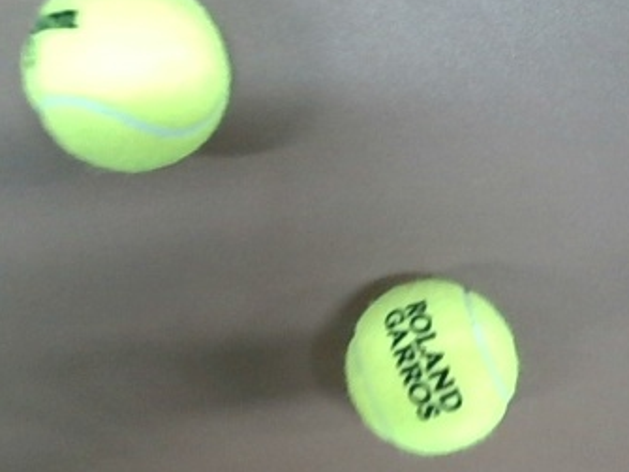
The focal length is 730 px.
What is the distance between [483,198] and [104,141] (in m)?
0.150

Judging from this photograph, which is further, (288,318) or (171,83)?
(288,318)

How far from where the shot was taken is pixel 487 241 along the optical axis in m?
0.306

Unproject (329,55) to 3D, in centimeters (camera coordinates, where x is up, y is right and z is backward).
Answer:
(7.1, 0.7, -29.1)

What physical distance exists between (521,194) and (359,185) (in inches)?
2.69

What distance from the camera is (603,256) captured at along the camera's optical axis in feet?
1.005

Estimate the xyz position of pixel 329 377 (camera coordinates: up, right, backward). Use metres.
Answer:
(-0.063, 0.007, -0.322)

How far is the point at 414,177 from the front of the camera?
0.301 metres

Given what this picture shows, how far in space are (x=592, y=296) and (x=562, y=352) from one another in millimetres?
29

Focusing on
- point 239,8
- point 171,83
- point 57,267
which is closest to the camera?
point 171,83

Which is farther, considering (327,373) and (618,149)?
(327,373)

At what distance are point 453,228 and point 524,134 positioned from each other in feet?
0.160

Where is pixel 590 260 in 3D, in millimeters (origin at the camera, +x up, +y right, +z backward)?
(-11, 121, -307)

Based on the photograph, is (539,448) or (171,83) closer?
(171,83)

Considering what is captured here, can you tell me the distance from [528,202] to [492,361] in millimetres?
75

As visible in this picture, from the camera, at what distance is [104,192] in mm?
306

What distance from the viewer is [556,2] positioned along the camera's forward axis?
0.283 m

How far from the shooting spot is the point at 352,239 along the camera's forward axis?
30.8 centimetres

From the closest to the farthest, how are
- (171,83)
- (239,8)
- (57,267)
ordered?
(171,83) < (239,8) < (57,267)

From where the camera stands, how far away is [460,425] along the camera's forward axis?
26.4 cm

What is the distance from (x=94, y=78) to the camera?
0.240m

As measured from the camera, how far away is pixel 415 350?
0.266 metres

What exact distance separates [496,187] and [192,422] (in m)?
0.169
